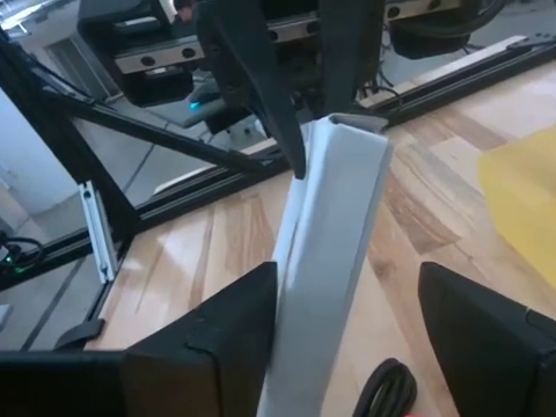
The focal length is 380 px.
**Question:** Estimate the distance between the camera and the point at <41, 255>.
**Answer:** The scene depth at the point at <41, 255> is 26.4 inches.

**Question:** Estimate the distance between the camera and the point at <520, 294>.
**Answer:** The scene depth at the point at <520, 294> is 10.0 inches.

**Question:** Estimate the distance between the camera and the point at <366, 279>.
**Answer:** The scene depth at the point at <366, 279> is 13.1 inches.

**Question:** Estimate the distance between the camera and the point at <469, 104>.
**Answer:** The scene depth at the point at <469, 104> is 20.9 inches.

